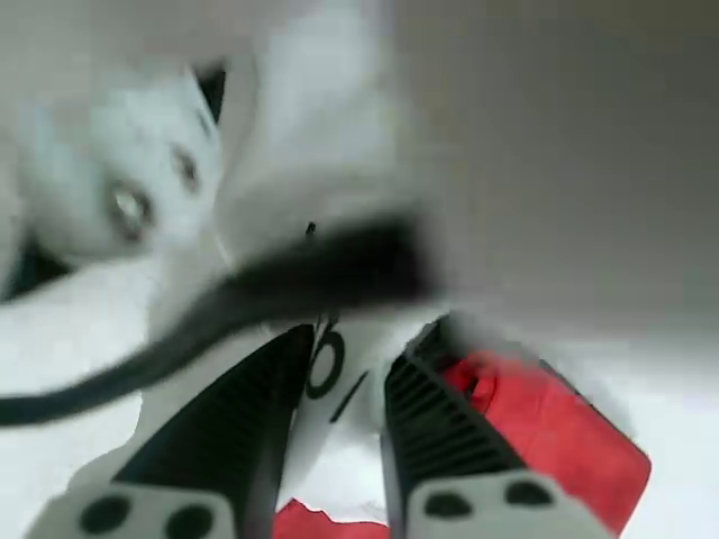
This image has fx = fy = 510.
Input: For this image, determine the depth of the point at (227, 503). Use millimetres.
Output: 78
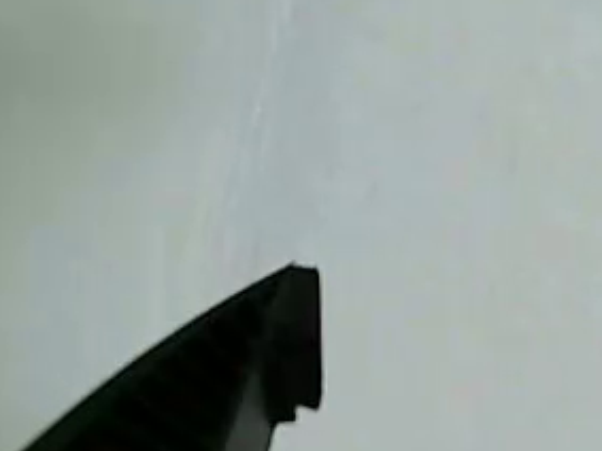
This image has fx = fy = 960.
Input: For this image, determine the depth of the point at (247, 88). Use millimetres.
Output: 272
